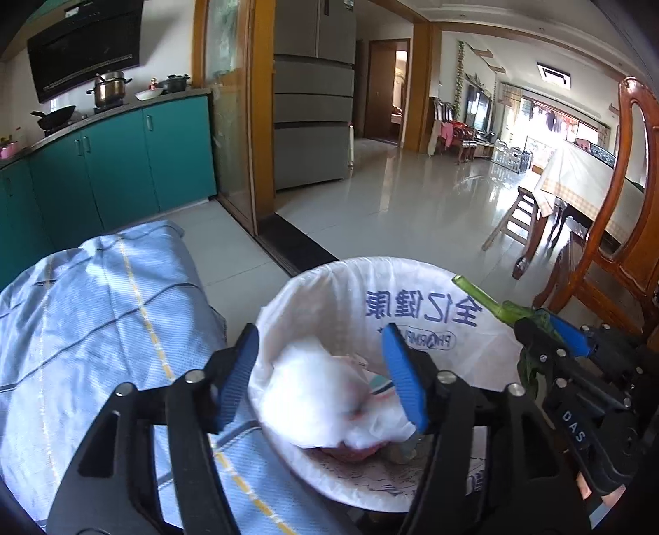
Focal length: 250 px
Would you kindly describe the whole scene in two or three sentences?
The view looks down past black gripper arms with blue pads, over a bin lined with a white bag and holding some rubbish, next to a blue cloth with line markings. Another gripper on the right holds a green vegetable stalk near the bin. Behind are teal kitchen cabinets with pots on the counter, a grey fridge, and a bright tiled room with wooden chairs and a covered table.

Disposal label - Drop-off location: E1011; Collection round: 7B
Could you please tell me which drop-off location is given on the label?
Location E1011

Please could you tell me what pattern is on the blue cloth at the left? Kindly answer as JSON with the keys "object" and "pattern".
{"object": "blue cloth", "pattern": "striped"}

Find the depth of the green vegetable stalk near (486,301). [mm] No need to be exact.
157 millimeters.

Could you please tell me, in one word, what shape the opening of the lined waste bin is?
Round

